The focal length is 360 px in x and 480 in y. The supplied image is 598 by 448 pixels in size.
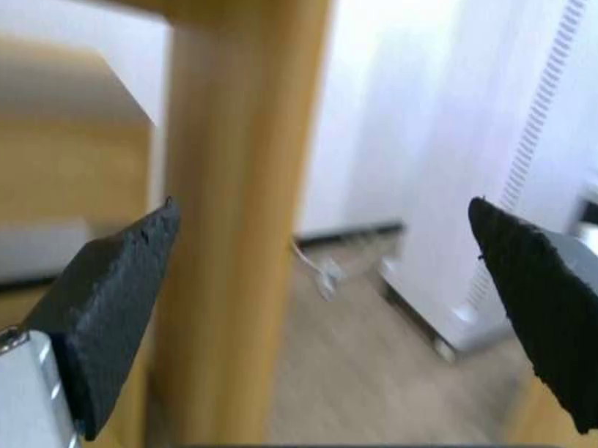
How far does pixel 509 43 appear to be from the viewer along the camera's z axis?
0.83 meters

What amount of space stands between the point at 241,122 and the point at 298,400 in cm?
58.3

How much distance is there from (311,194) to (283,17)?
3.237 ft

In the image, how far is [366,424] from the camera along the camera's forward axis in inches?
31.86

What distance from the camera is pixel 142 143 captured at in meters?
0.40

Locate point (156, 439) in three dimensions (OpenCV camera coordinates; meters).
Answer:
(-0.265, 0.301, 0.664)

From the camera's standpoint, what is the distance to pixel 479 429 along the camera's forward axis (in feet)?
2.85

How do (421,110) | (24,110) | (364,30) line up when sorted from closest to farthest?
(24,110) < (364,30) < (421,110)

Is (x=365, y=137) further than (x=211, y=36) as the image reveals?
Yes

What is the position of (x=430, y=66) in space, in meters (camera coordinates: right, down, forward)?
(0.539, -0.486, 1.443)

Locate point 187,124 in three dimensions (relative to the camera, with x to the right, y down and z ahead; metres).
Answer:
(-0.159, -0.106, 0.503)

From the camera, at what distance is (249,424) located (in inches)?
17.25

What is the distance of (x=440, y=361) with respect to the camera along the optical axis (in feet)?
3.40

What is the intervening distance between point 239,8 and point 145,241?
0.32 meters

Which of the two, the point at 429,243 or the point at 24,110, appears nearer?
the point at 24,110

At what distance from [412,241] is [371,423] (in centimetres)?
45.3

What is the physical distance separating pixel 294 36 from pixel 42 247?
83.2 cm

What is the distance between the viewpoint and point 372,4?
1165mm

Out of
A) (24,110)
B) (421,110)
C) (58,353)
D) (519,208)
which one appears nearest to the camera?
(58,353)

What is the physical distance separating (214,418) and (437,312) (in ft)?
2.47

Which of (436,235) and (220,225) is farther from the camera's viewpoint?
(436,235)

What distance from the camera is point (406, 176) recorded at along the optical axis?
5.271 feet

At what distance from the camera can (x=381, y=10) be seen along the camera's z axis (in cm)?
119.5
